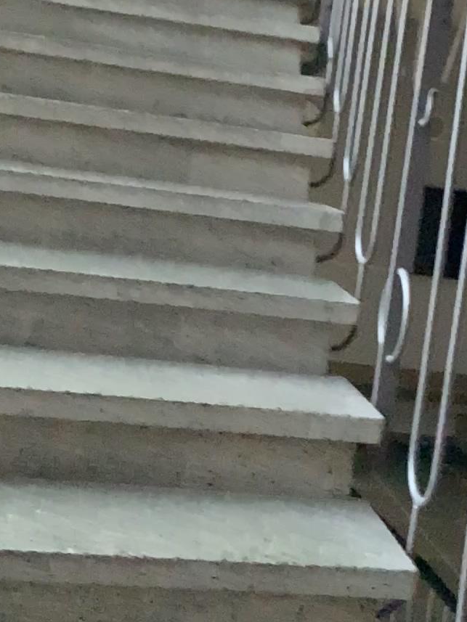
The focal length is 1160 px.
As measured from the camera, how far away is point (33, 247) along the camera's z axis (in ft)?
8.25

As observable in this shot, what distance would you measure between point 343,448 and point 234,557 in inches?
15.0

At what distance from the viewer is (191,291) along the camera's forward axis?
244 centimetres

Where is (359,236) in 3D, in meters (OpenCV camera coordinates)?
(0.28, -0.16, 2.59)

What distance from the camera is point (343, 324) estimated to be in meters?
2.41

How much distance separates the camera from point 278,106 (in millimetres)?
3116

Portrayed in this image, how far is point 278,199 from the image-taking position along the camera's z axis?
2795 mm

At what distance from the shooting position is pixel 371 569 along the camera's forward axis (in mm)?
1848

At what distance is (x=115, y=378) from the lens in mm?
2132

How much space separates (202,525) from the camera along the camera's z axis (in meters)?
1.94

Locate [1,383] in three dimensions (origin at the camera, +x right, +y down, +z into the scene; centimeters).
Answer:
(-39, 12, 205)

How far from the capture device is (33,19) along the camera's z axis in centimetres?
336

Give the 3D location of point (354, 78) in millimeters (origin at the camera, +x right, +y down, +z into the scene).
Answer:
(300, -576, 2850)
